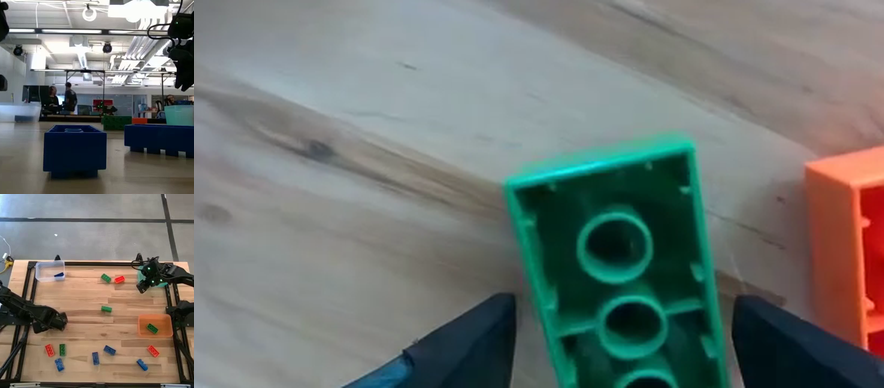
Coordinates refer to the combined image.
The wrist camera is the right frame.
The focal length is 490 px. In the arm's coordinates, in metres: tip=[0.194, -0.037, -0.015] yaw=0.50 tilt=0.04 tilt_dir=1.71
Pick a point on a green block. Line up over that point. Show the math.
Green block: pixel (629, 327)
Spot straight below the gripper: (632, 318)
Offset right in the picture ≈ -0.003 m
Offset up in the picture ≈ 0.004 m
Picture right, in the arm's axes = (cos(yaw), sin(yaw)) = (cos(0.50), sin(0.50)) = (0.878, 0.479)
Picture up, in the arm's axes = (-sin(yaw), cos(yaw)) = (-0.479, 0.878)
Move = offset right × picture right + offset up × picture up = -0.003 × (0.878, 0.479) + 0.004 × (-0.479, 0.878) = (-0.005, 0.002) m
Goal = tip + move = (0.194, -0.037) + (-0.005, 0.002) = (0.189, -0.035) m
Length of the move = √((-0.005)² + 0.002²) = 0.005 m
Lined up already (within 0.02 m)? 0.005 < 0.02, so yes
